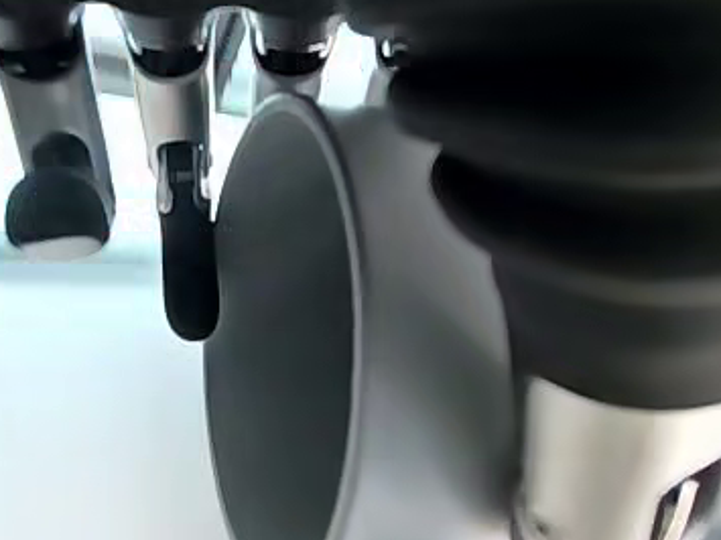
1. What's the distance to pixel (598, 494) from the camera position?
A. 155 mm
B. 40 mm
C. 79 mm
C. 79 mm
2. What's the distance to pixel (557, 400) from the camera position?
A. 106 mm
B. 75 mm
B. 75 mm
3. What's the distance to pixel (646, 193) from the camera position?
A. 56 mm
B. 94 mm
A. 56 mm
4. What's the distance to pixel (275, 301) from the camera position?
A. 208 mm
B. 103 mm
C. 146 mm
C. 146 mm
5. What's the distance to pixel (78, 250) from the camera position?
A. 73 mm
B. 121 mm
B. 121 mm
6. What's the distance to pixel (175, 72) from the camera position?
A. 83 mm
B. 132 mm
B. 132 mm
